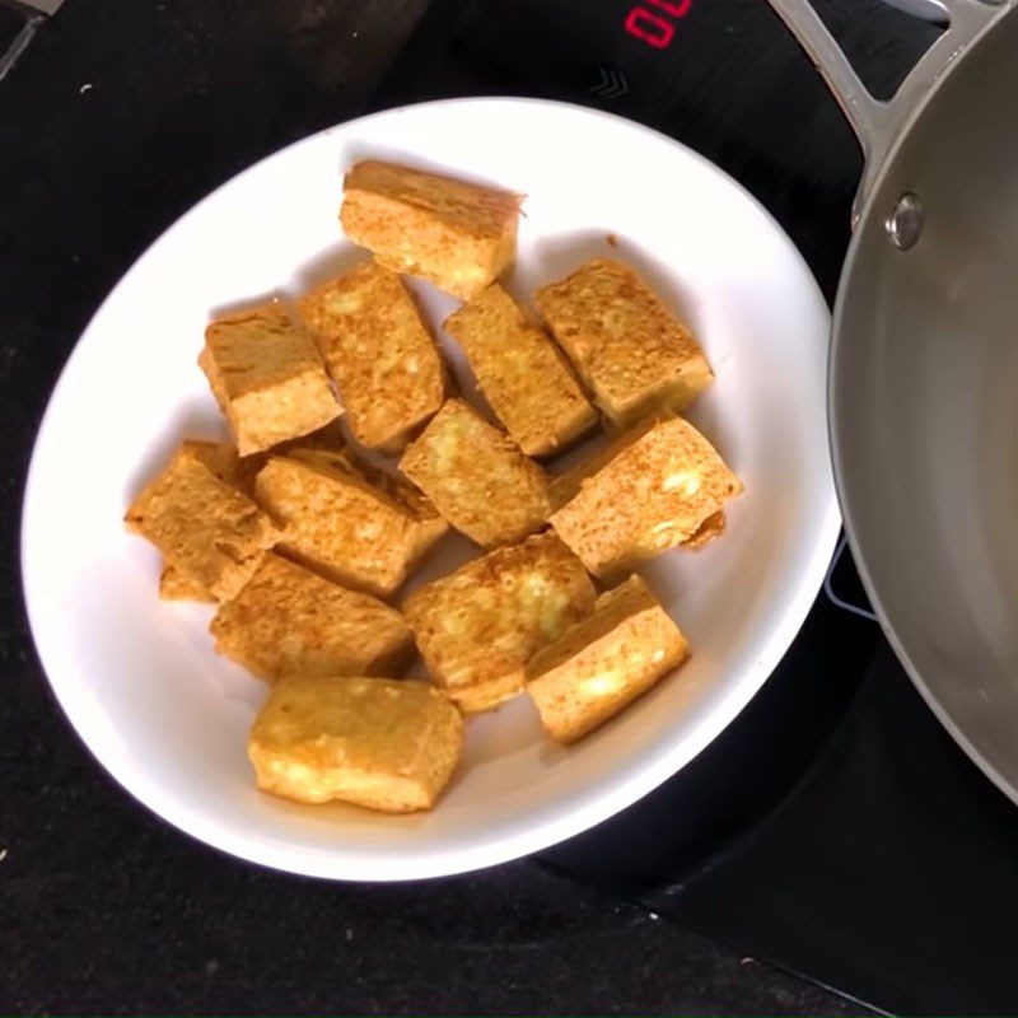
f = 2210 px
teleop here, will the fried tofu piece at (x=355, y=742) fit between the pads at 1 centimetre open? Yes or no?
No
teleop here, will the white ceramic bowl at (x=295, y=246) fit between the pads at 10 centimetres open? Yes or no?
No
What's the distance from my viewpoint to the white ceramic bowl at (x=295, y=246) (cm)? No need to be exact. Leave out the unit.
58
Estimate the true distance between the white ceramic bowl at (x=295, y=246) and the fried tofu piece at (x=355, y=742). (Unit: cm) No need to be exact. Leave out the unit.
14
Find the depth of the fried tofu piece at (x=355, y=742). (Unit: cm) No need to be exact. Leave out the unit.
51
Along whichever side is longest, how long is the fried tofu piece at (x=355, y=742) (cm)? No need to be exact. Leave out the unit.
5
